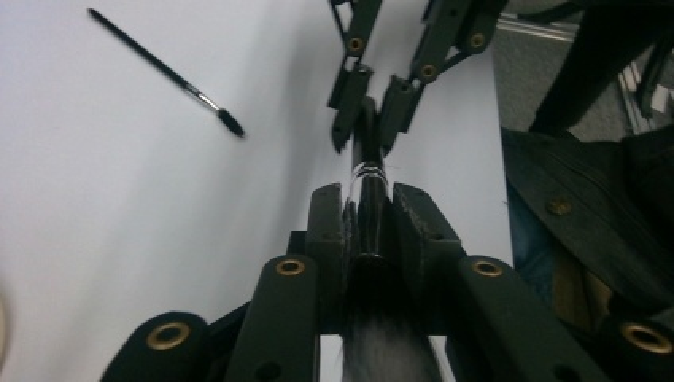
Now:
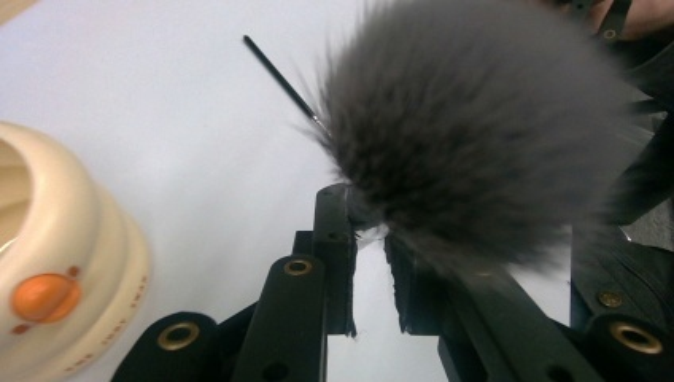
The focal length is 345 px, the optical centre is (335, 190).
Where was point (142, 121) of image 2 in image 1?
out of view
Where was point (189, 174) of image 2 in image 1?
[46, 190]
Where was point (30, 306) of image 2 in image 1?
out of view
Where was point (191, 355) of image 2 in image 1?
on the gripper
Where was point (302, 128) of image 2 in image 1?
[178, 103]
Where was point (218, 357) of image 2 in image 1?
on the gripper
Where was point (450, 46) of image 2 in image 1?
out of view
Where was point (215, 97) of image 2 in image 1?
[65, 92]
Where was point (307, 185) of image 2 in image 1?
[193, 168]
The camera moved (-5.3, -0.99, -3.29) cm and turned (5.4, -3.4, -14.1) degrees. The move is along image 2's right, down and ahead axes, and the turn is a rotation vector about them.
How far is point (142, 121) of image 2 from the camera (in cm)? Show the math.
Match in image 1: out of view, so can't triangulate
Estimated depth: about 26.4 cm
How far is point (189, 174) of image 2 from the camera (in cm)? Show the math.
Match in image 1: (46, 190)
Lens distortion: small
With the camera's turn undone = (46, 190) rotated by (-5.4, 3.4, 14.1) degrees = (85, 157)
Disparity in x = 85 - 189 = -104 px
Pixels from centre = 85 - 335 = -250 px
Depth = (focal length * move right - pixels from centre * move ahead) / disparity = (345 * (-5.3) - (-250) * (-3.29)) / (-104) = (-1828.5 - 822.5) / (-104) = -2651 / (-104) = 25.5 cm
